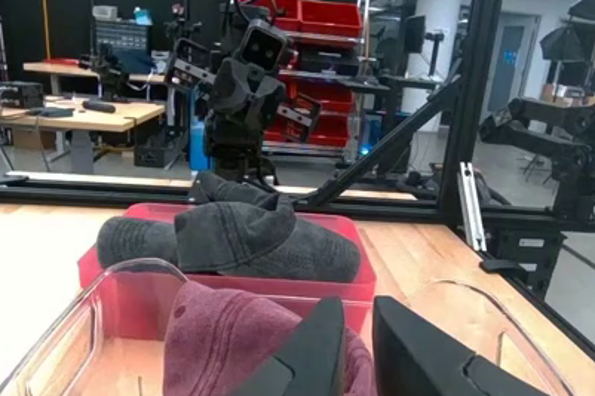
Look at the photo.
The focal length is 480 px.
What is the full left/right, up/down, forward/back move of the jaws toward the maroon hat?
1: 2.3 in to the right, 3.2 in up, 5.4 in forward 2: 2.3 in to the right, 3.2 in down, 5.4 in forward 3: 2.3 in to the left, 3.2 in up, 5.4 in forward 4: 2.3 in to the left, 3.2 in down, 5.4 in forward
4
